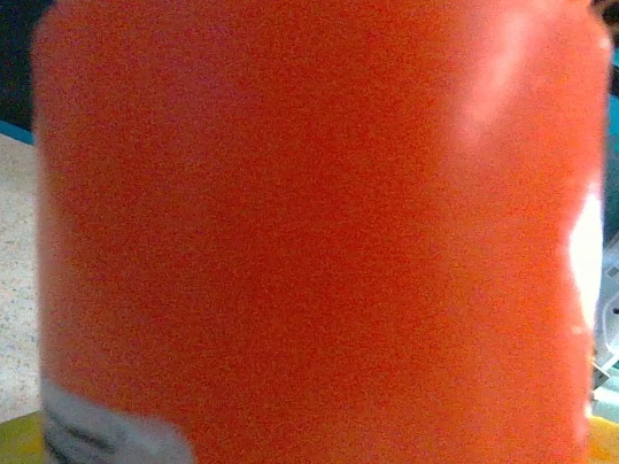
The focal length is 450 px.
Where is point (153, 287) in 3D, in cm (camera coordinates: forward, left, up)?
(4.8, 1.7, -0.6)

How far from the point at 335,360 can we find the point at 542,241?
1.14 inches

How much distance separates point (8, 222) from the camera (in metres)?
0.444

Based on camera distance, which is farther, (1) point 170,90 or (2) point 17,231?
(2) point 17,231

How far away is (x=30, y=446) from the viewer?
2.43 inches

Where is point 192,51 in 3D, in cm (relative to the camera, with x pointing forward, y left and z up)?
(4.6, 1.2, 1.9)

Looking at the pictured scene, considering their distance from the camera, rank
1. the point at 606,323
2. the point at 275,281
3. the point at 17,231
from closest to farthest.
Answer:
1. the point at 275,281
2. the point at 606,323
3. the point at 17,231

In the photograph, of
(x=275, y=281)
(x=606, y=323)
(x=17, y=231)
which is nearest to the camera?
(x=275, y=281)

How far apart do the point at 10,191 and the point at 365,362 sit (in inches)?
22.16

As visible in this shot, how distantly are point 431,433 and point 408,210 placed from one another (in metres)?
0.024

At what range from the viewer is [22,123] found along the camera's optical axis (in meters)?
0.643

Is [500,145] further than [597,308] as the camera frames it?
No

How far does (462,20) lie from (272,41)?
21 millimetres

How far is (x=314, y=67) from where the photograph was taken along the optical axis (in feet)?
0.149

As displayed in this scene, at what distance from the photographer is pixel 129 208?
4.9 centimetres

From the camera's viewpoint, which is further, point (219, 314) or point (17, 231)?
point (17, 231)

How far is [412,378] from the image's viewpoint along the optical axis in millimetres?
47

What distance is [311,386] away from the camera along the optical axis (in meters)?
0.045

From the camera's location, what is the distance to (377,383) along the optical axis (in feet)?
0.150

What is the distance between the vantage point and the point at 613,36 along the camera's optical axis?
0.112m

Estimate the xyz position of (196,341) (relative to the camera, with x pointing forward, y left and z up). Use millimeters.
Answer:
(46, 12, -11)

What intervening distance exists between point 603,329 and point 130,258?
0.415 meters
